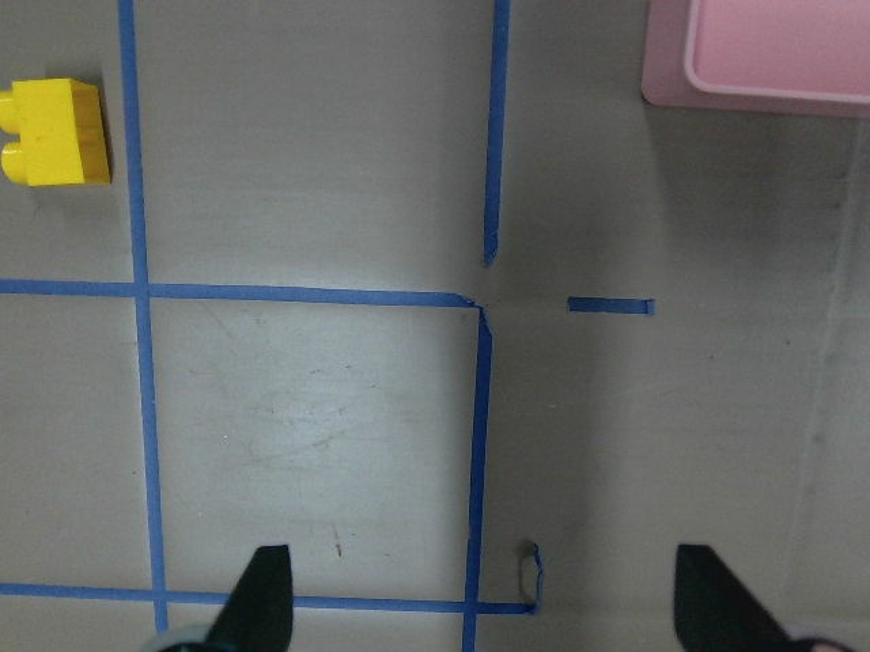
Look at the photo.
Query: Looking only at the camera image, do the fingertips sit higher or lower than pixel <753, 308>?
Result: lower
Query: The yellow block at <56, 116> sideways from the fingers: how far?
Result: left by 25.0 centimetres
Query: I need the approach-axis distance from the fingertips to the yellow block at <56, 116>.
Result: roughly 24.5 centimetres
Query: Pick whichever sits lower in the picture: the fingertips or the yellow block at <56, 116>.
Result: the fingertips
